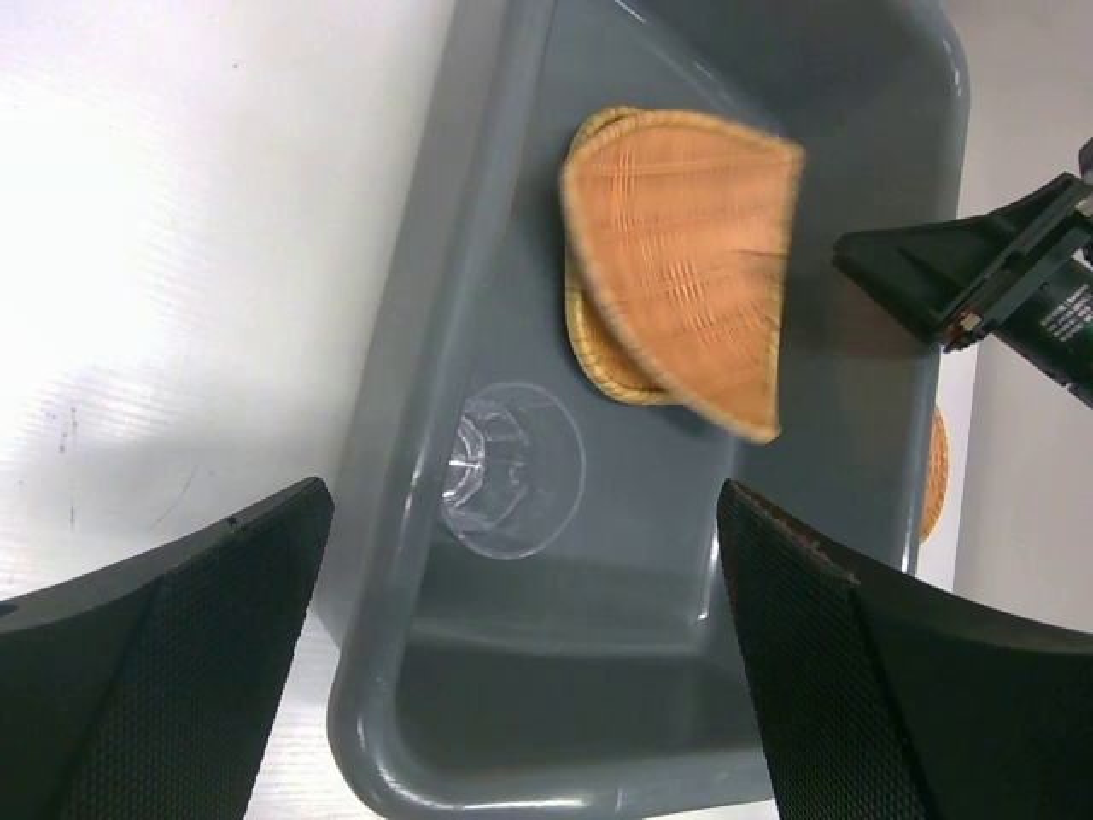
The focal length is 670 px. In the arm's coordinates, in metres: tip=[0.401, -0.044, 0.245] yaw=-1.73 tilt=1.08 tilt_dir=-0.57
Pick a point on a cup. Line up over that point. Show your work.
Cup: at (509, 470)
Spot straight below the gripper: (258, 468)
Error right in the image ≈ 0.148 m
Error up in the image ≈ -0.002 m
Image right, in the arm's axes = (cos(yaw), sin(yaw)) = (cos(-1.73), sin(-1.73)) = (-0.159, -0.987)
Image up, in the arm's axes = (-sin(yaw), cos(yaw)) = (0.987, -0.159)
Move = error right × image right + error up × image up = 0.148 × (-0.159, -0.987) + (-0.002) × (0.987, -0.159) = (-0.026, -0.146) m
Target = tip + move = (0.401, -0.044) + (-0.026, -0.146) = (0.375, -0.190) m
Distance to move = √((-0.026)² + (-0.146)²) = 0.148 m
Lined up already (within 0.02 m)? 0.148 ≥ 0.02, so no
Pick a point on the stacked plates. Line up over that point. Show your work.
Stacked plates: at (692, 257)
Spot straight below the gripper: (258, 468)
Error right in the image ≈ 0.281 m
Error up in the image ≈ 0.150 m
Image right, in the arm's axes = (cos(yaw), sin(yaw)) = (cos(-1.73), sin(-1.73)) = (-0.159, -0.987)
Image up, in the arm's axes = (-sin(yaw), cos(yaw)) = (0.987, -0.159)
Move = error right × image right + error up × image up = 0.281 × (-0.159, -0.987) + 0.150 × (0.987, -0.159) = (0.103, -0.301) m
Target = tip + move = (0.401, -0.044) + (0.103, -0.301) = (0.504, -0.345) m
Distance to move = √(0.103² + (-0.301)²) = 0.318 m
Lined up already (within 0.02 m)? 0.318 ≥ 0.02, so no
